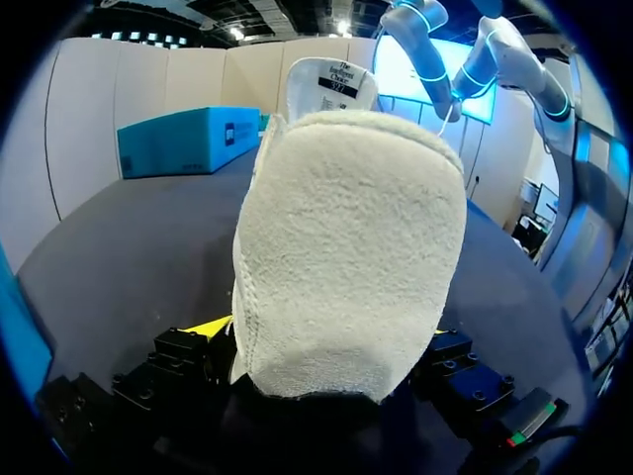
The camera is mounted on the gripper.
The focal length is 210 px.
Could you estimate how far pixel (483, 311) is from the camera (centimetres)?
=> 14.5 cm
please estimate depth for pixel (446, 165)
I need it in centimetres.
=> 4.4 cm
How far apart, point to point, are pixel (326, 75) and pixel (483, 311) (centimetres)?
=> 24.8 cm
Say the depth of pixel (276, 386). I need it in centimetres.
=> 5.5 cm
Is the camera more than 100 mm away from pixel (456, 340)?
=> no
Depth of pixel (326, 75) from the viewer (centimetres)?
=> 12.1 cm
